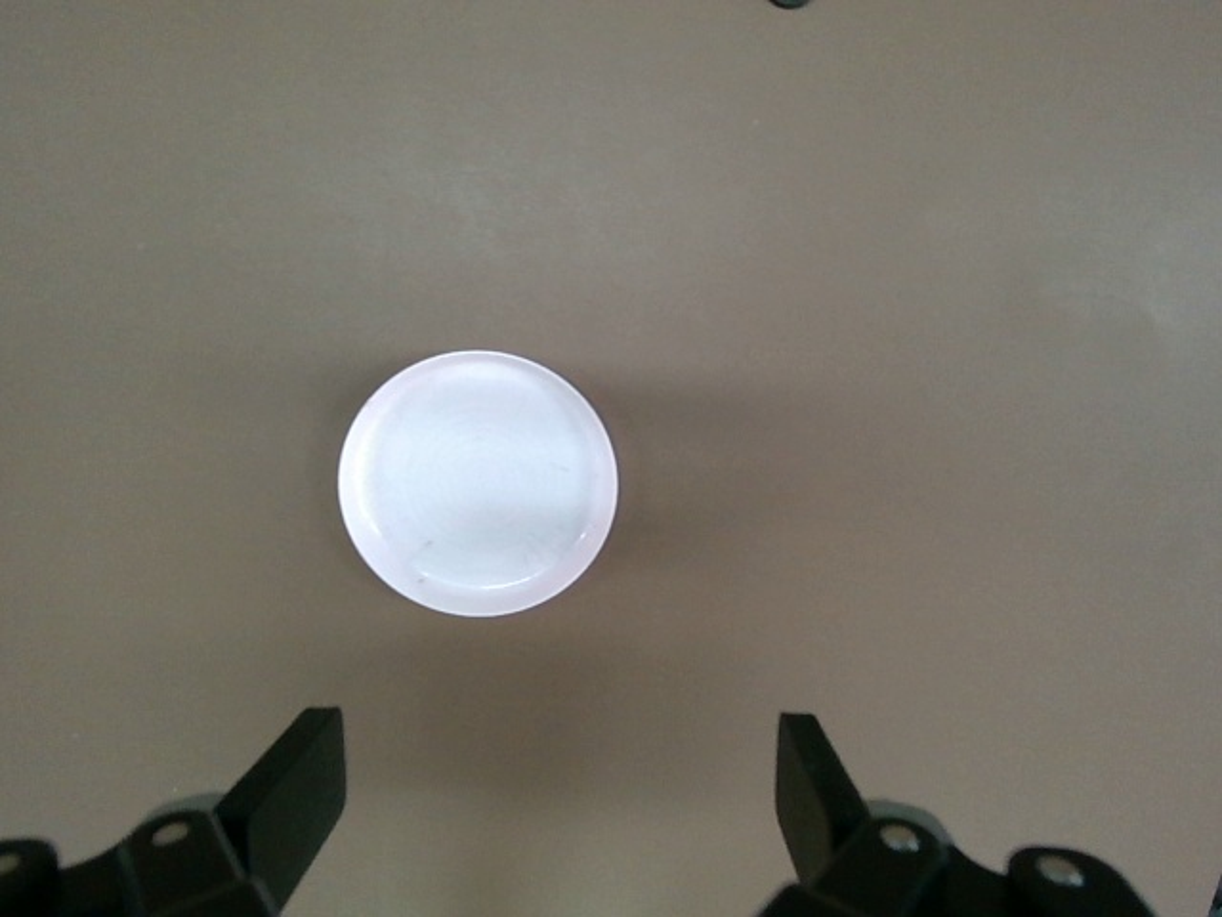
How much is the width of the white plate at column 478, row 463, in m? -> Around 0.184 m across.
